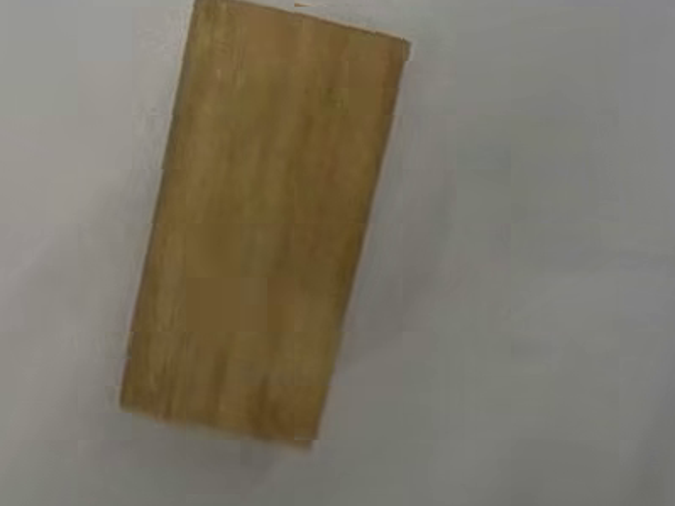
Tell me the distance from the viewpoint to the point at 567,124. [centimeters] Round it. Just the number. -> 18
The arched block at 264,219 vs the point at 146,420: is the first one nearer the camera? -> yes
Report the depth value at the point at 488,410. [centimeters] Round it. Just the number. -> 19
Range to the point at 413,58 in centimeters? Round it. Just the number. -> 18
